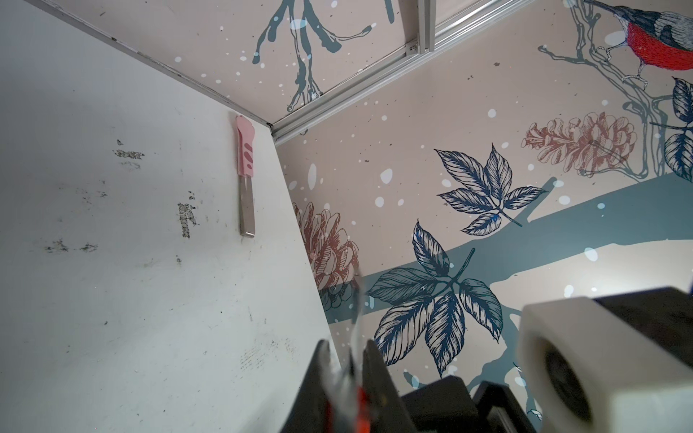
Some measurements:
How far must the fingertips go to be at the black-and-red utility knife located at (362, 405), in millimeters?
20 mm
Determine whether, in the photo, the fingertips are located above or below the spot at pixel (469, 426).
above
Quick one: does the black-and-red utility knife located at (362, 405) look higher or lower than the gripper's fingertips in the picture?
lower
